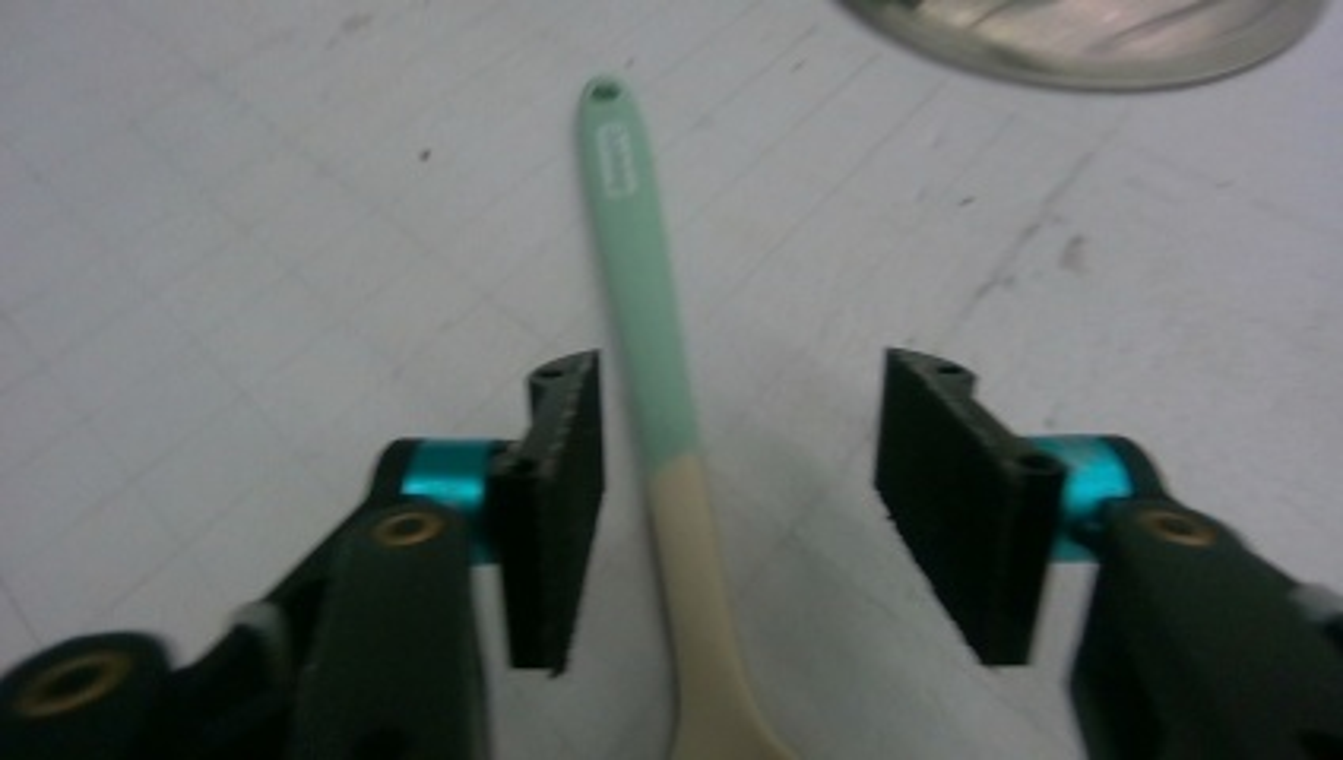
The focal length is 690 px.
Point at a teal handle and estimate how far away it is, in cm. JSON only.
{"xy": [619, 153], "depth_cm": 16.4}
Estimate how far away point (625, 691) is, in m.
0.105
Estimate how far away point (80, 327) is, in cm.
14.5
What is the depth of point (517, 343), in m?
0.138
